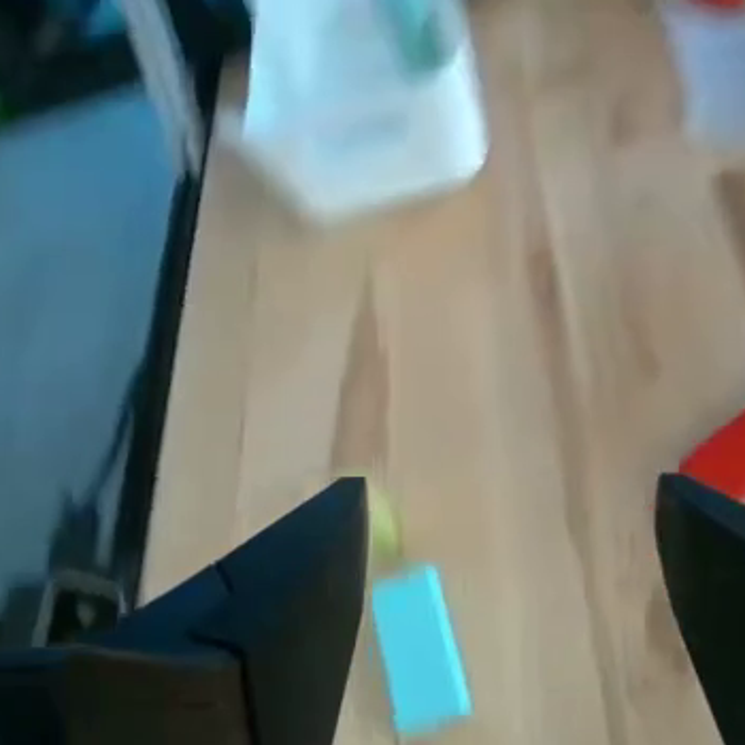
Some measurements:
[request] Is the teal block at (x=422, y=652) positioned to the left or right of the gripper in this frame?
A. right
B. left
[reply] B
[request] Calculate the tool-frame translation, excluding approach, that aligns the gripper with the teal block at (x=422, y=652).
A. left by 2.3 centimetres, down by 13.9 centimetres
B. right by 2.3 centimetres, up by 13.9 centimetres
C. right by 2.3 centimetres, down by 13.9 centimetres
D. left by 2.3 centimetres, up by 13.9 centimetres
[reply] A
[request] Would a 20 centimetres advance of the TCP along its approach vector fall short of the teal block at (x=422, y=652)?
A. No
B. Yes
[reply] A
